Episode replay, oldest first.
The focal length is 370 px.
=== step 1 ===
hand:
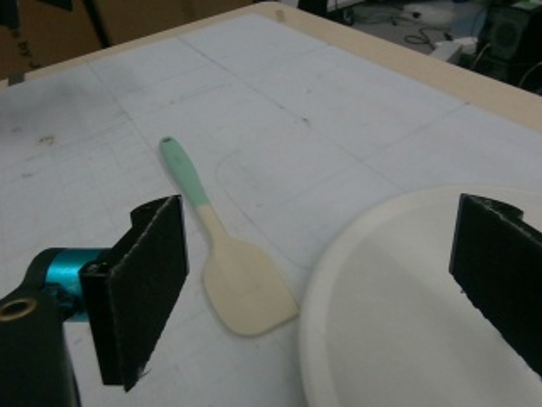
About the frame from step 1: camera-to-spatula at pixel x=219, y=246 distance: 0.236 metres
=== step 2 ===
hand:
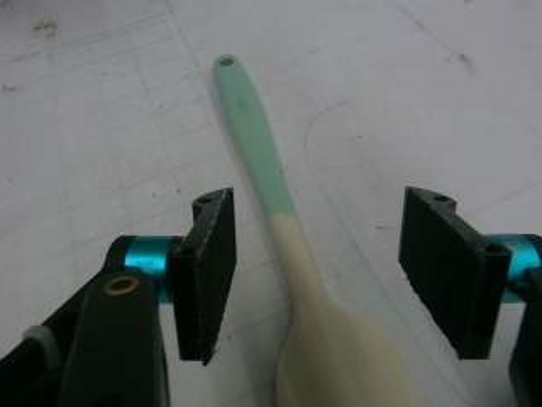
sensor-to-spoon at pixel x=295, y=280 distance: 0.133 metres
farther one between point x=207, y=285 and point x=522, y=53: point x=522, y=53
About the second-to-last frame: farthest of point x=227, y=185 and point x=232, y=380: point x=227, y=185
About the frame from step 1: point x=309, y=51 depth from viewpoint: 0.445 metres
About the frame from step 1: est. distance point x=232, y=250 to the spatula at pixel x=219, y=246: 0.010 metres
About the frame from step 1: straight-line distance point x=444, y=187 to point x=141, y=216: 0.207 metres
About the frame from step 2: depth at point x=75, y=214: 0.159 metres
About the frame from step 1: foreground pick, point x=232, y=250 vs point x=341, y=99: point x=232, y=250
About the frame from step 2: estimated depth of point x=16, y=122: 0.194 metres
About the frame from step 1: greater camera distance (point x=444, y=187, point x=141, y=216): point x=444, y=187
